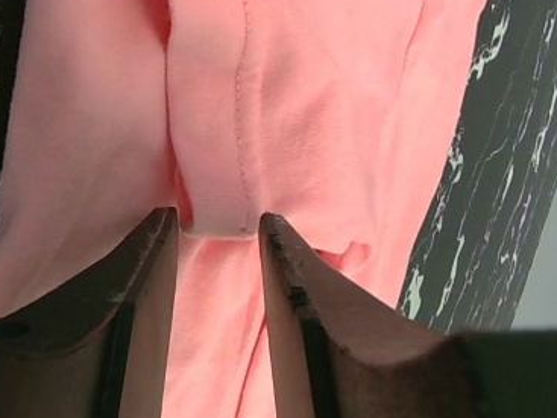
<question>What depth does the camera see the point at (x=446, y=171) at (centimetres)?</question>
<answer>Approx. 31.5 centimetres</answer>
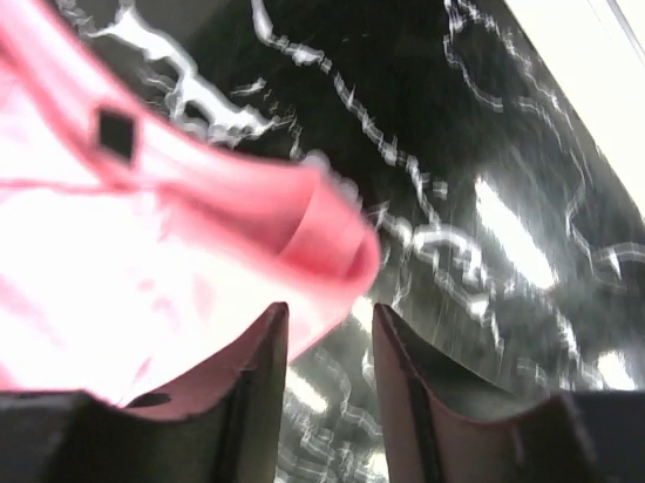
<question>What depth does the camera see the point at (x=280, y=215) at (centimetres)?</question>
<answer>Approx. 18.0 centimetres</answer>
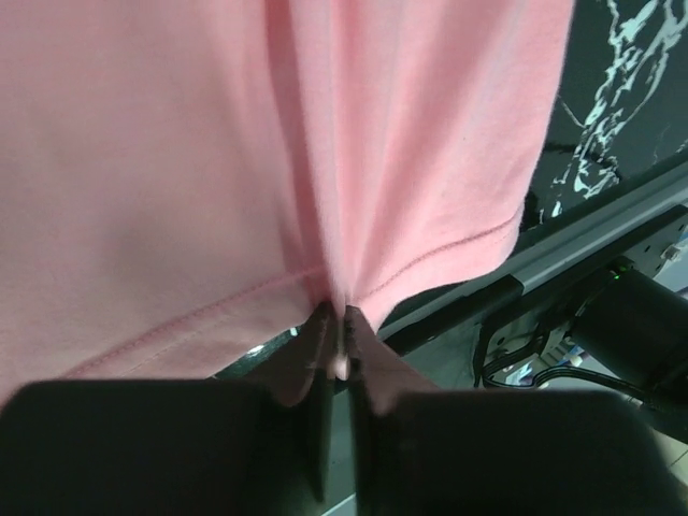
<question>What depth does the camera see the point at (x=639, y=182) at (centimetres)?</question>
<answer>Approx. 25.8 centimetres</answer>
